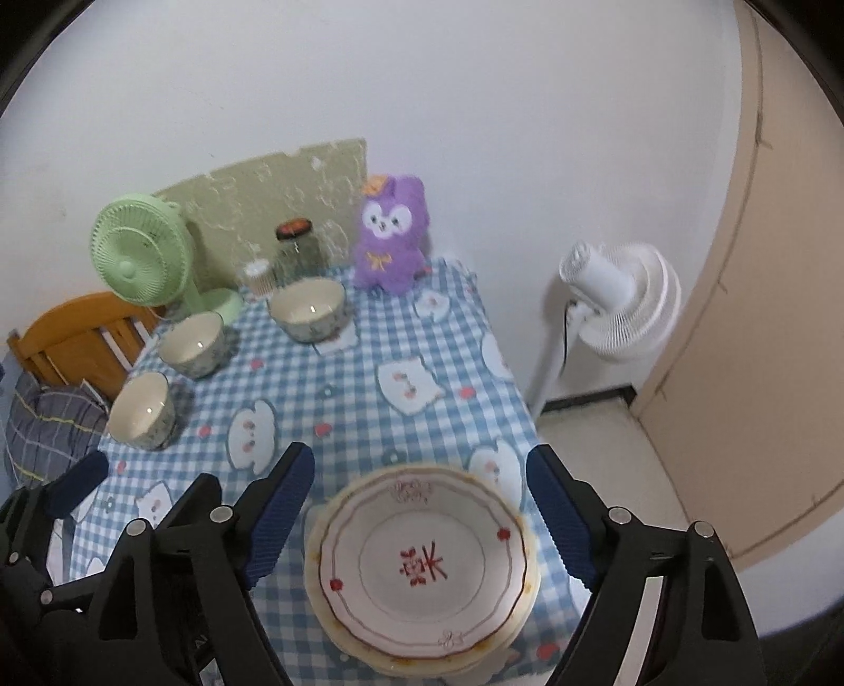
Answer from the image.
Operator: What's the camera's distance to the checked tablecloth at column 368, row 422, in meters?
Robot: 0.400 meters or so.
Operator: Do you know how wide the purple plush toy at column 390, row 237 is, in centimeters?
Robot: The purple plush toy at column 390, row 237: about 12.5 centimeters.
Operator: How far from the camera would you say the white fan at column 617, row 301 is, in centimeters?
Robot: It's roughly 58.4 centimeters from the lens.
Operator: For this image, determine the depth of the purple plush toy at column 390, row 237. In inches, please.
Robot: About 21.1 inches.
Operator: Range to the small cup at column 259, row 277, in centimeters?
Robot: About 57.2 centimeters from the camera.
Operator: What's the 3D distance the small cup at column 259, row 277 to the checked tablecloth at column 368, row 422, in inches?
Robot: Close to 15.4 inches.
